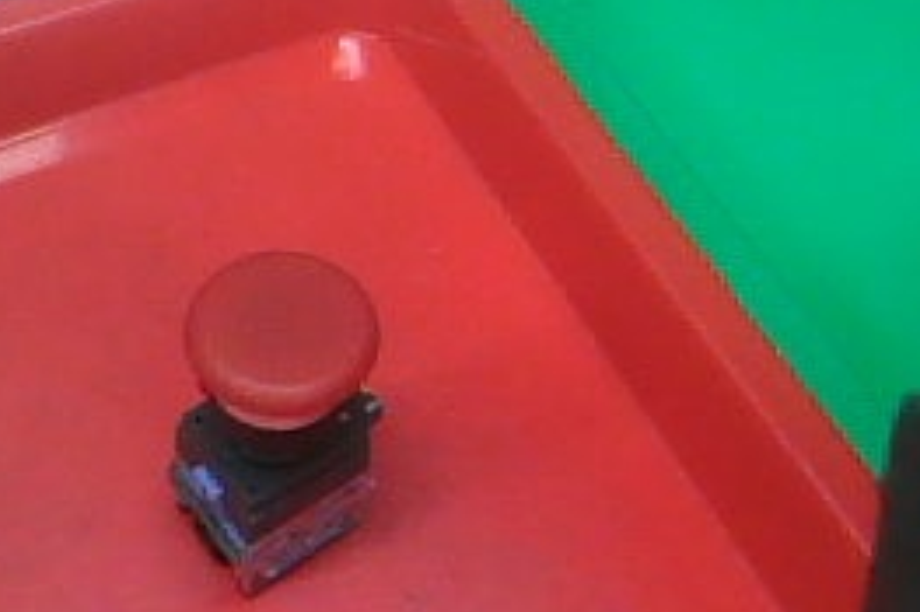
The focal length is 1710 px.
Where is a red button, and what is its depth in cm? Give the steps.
Location: (281, 333)
Edge pixels: (187, 340), (376, 340)
Apparent size = 376 - 187 = 189 px
Physical size ~ 3.6 cm
Depth = focal length * physical size / apparent size = 1710 * 3.6 / 189 = 32.6 cm
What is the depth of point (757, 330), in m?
0.400
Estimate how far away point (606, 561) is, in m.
0.388
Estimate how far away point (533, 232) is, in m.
0.443
